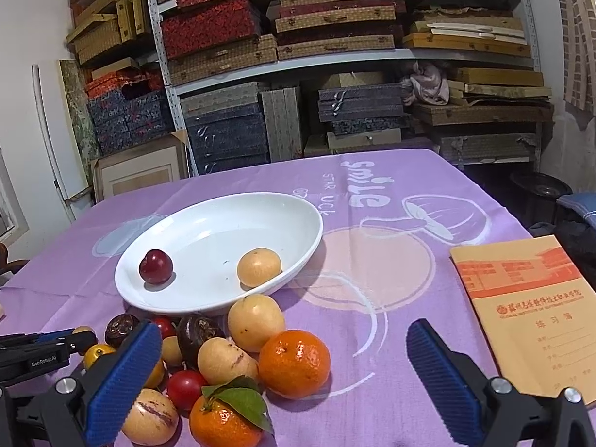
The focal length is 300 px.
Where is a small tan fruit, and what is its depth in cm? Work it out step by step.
Location: (262, 264)
Edges: (238, 277), (278, 255)
Apparent size = sqrt((278 - 238)^2 + (277 - 255)^2) = 46 px
Actual size: about 4.4 cm
Distance from the camera = focal length * actual size / apparent size = 300 * 4.4 / 46 = 28.7 cm
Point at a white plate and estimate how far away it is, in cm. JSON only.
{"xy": [205, 238], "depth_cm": 41.5}
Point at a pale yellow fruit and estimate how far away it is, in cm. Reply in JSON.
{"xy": [221, 361], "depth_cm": 18.1}
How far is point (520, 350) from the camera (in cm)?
16.4
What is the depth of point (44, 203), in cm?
118.4
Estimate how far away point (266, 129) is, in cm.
137.6
